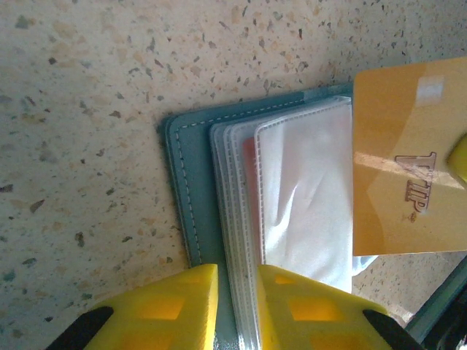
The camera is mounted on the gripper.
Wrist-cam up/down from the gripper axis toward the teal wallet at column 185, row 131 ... Up
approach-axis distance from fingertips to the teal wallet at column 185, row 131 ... 0.012 m
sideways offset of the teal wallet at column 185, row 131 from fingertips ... Left: 0.016 m
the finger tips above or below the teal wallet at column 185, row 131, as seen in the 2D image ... Below
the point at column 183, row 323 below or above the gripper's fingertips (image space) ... Below
